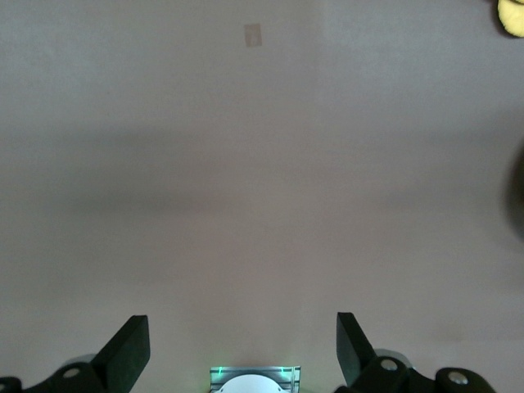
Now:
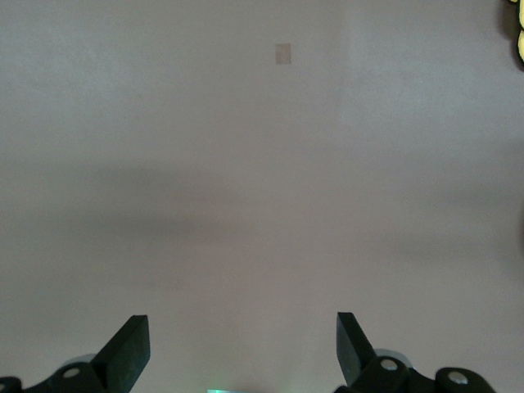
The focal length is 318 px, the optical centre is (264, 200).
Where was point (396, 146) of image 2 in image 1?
[376, 123]
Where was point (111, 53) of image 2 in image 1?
[71, 48]
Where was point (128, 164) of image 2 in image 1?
[106, 162]
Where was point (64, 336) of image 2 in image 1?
[67, 331]
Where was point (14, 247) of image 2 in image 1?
[3, 254]
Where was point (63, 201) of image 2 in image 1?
[45, 205]
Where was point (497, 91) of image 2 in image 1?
[477, 58]
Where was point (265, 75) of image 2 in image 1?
[236, 60]
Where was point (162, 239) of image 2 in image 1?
[150, 234]
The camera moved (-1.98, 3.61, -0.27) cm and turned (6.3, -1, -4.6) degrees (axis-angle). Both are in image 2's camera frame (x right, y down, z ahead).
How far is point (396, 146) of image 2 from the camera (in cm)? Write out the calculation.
Match in image 1: (376, 123)
Lens distortion: small
Corrected for the turn = (376, 123) rotated by (-6.3, 1, 4.6) degrees = (384, 168)
Parallax in y = 168 - 146 = 22 px
Pixels from centre = 168 - 200 = -32 px
Depth = (focal length * move down - pixels from centre * move ahead) / parallax = (318 * 3.61 - (-32) * (-0.27)) / 22 = (1147.98 - 8.64) / 22 = 1139.34 / 22 = 51.8 cm
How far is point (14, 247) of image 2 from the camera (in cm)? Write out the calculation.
Match in image 1: (3, 254)
Lens distortion: small
Corrected for the turn = (3, 254) rotated by (-6.3, 1, 4.6) degrees = (2, 268)
Parallax in y = 268 - 247 = 21 px
Pixels from centre = 268 - 200 = 68 px
Depth = (focal length * move down - pixels from centre * move ahead) / parallax = (318 * 3.61 - 68 * (-0.27)) / 21 = (1147.98 - (-18.36)) / 21 = 1166.34 / 21 = 55.5 cm
